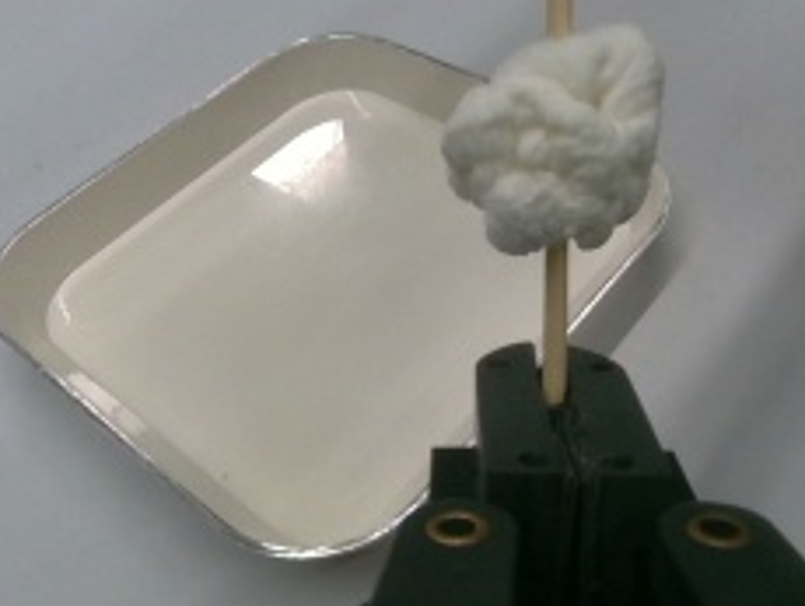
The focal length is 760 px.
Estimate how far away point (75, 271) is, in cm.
22.5
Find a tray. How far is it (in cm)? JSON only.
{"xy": [250, 348], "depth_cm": 20.3}
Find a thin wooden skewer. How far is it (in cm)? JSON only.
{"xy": [558, 295], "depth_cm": 9.8}
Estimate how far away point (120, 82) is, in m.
0.29
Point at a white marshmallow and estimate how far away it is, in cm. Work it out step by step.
Pixel: (547, 145)
Edge pixels: (442, 151), (658, 131)
Size in pixels = √((658 - 442)² + (151 - 131)²) = 217 px
True size ≈ 2.6 cm
Distance from the camera = focal length × true size / size in pixels = 760 × 2.6 / 217 = 9.1 cm
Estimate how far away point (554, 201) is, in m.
0.09
